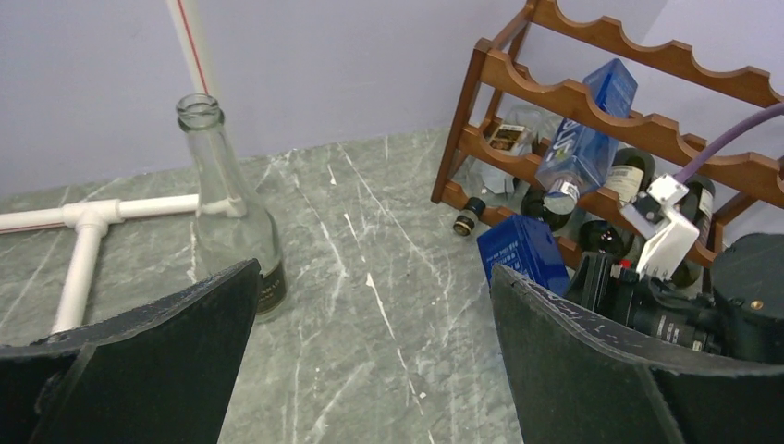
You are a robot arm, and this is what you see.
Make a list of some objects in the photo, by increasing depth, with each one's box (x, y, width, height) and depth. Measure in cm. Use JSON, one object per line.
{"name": "clear glass bottle", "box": [177, 93, 110, 227], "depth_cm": 37.0}
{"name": "wooden wine rack", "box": [431, 0, 353, 267], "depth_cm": 39.5}
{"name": "blue glass bottle", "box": [535, 58, 102, 157], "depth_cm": 45.0}
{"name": "white pvc pipe frame", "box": [0, 194, 198, 139], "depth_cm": 53.0}
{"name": "dark wine bottle", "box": [453, 197, 32, 40], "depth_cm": 59.0}
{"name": "dark wine bottle", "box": [521, 187, 50, 44], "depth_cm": 60.6}
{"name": "clear glass bottle", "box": [472, 104, 73, 102], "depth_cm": 65.7}

